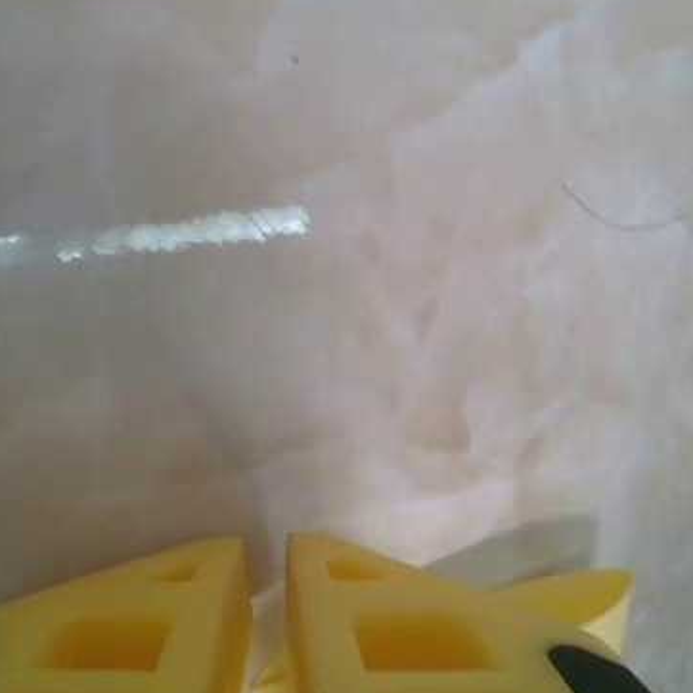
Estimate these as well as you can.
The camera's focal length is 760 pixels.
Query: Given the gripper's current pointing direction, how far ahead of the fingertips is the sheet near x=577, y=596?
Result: The sheet near x=577, y=596 is 0.9 inches ahead.
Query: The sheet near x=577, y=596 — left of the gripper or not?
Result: no
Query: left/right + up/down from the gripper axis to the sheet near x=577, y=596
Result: You'd move 2.1 inches right and 1.2 inches down.
